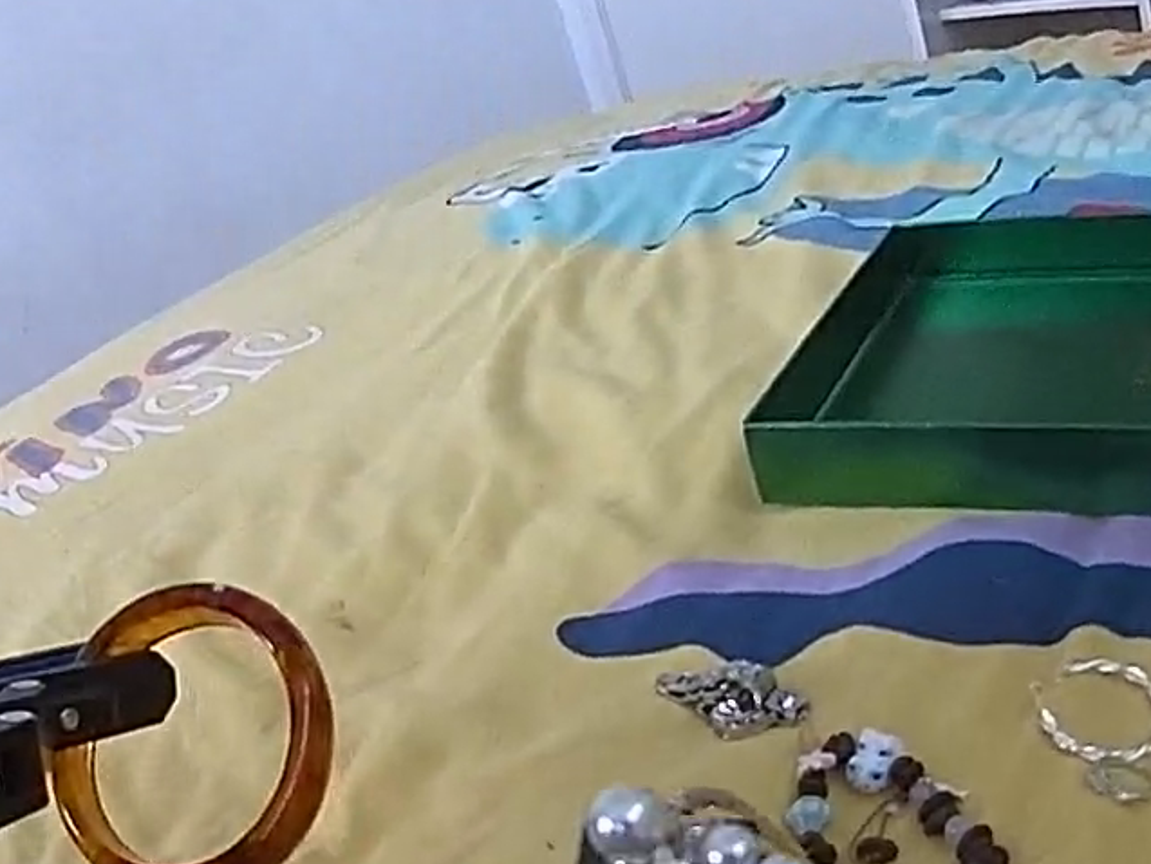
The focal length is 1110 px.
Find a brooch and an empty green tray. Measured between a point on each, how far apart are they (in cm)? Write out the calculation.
Brooch: pixel (732, 698), depth ≈ 34.7 cm
Empty green tray: pixel (1139, 472), depth ≈ 35.0 cm
Offset across the image ≈ 15.6 cm
Depth offset = 35.0 - 34.7 = 0.3 cm
Total distance = √(offset across the image² + depth offset²) = √(15.6² + 0.3²) = 15.6 cm
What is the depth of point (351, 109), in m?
2.181
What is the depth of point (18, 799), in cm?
17.3
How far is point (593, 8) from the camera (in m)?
2.581
